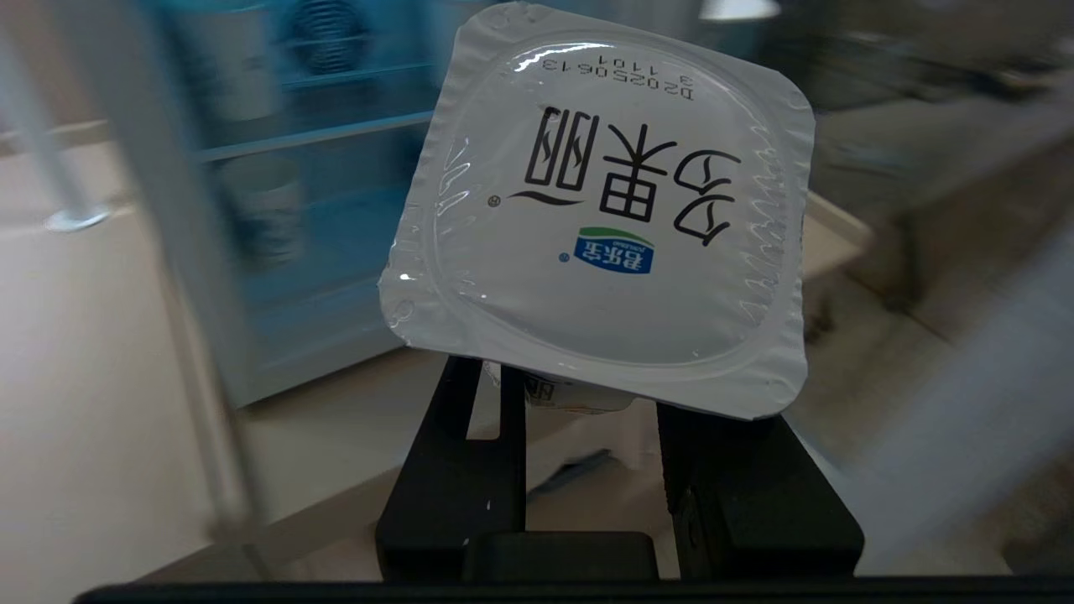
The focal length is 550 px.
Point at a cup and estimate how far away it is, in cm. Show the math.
Location: (258, 177)
Edge pixels: (235, 219), (304, 196)
Span in the image = sqrt((304 - 235)^2 + (219 - 196)^2) = 73 px
Actual span ≈ 6.4 cm
Depth = focal length * actual span / span in the image = 550 * 6.4 / 73 = 48.2 cm
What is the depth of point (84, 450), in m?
0.442
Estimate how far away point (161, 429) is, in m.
0.461
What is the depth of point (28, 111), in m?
0.567
